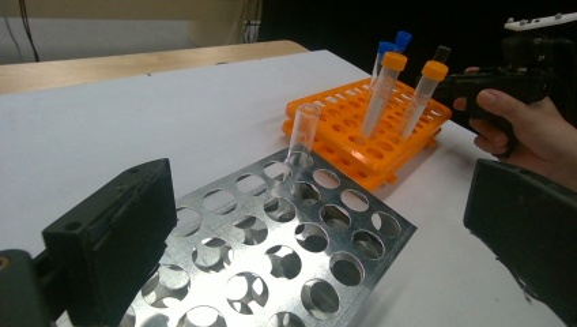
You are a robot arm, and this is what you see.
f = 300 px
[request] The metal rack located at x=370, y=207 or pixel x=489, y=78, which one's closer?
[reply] Going with the metal rack located at x=370, y=207.
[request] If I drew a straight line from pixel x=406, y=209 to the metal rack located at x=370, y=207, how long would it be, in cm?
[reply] Estimated: 14.5 centimetres.
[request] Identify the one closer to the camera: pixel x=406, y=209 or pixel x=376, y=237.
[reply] It's pixel x=376, y=237.
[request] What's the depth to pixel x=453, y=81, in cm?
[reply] Its depth is about 36.5 centimetres.
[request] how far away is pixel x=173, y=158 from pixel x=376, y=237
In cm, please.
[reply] Best guess: 19.9 centimetres.
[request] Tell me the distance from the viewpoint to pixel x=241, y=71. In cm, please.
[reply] Close to 45.6 centimetres.
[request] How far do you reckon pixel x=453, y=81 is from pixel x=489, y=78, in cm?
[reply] approx 3.8 centimetres
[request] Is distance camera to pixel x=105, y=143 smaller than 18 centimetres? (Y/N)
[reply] N
